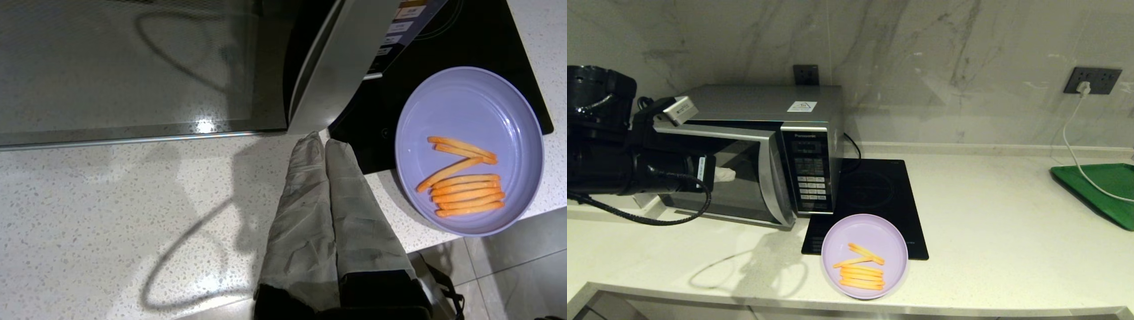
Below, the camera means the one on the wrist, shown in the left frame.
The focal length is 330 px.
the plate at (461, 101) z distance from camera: 403 mm
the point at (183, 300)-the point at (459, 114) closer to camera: The point at (183, 300)
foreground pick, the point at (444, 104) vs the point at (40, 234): The point at (40, 234)
